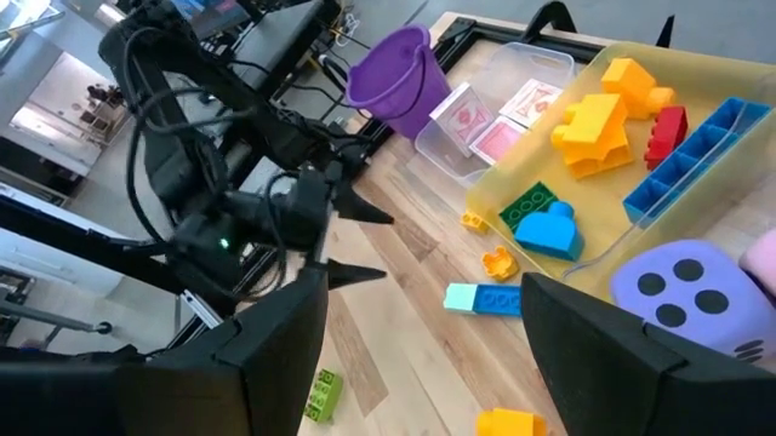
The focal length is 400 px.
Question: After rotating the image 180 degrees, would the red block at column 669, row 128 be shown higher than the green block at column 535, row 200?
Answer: no

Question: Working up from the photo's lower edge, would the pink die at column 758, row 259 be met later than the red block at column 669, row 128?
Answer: no

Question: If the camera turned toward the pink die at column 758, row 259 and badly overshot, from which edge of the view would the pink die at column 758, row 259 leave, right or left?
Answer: left

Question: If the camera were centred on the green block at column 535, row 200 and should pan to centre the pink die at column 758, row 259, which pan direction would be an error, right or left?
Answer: left

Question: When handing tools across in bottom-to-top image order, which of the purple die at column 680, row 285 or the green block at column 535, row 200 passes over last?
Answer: the green block

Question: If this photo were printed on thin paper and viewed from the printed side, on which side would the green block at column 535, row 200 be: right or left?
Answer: right

